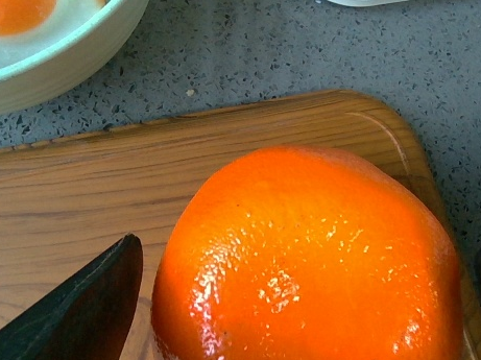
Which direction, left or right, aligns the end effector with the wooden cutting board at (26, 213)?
Left
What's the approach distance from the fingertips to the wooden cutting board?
29 millimeters
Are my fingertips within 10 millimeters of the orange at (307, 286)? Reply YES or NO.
NO
